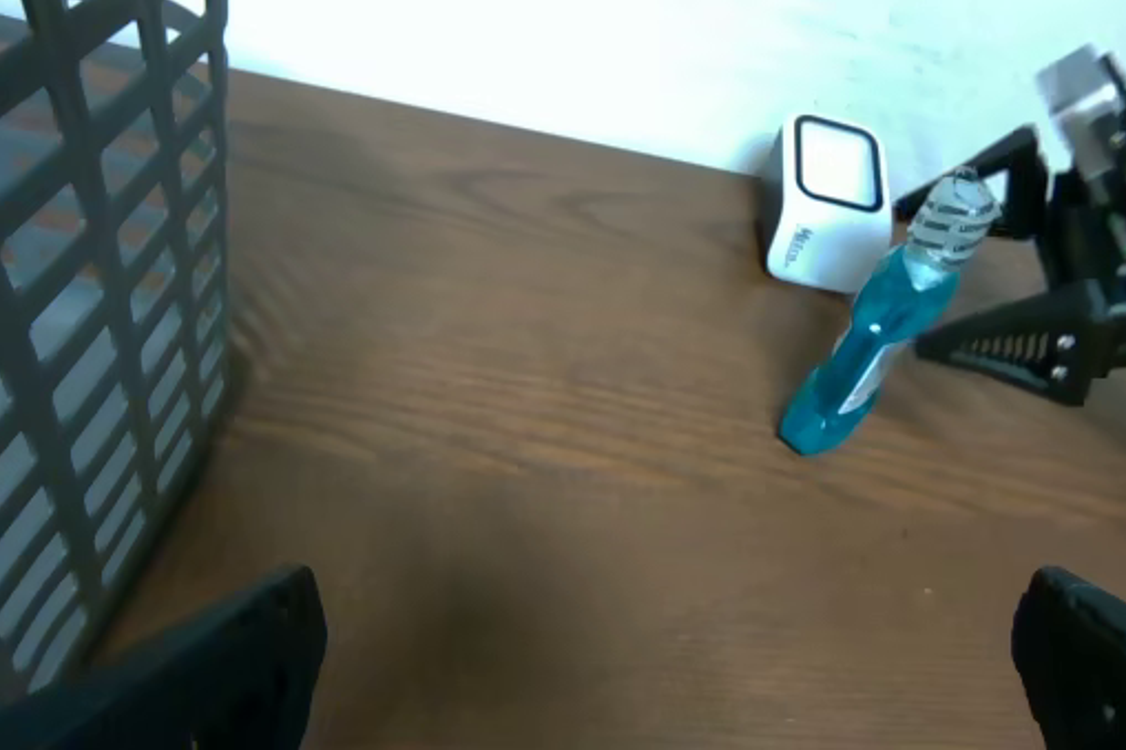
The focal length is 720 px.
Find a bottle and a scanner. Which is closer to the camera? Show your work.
Bottle: at (870, 332), depth ≈ 36.4 cm
Scanner: at (832, 204), depth ≈ 52.9 cm
Comparison: 36.4 < 52.9
Closer: bottle
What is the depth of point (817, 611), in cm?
35.8
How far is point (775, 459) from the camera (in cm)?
42.3
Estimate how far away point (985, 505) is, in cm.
44.4
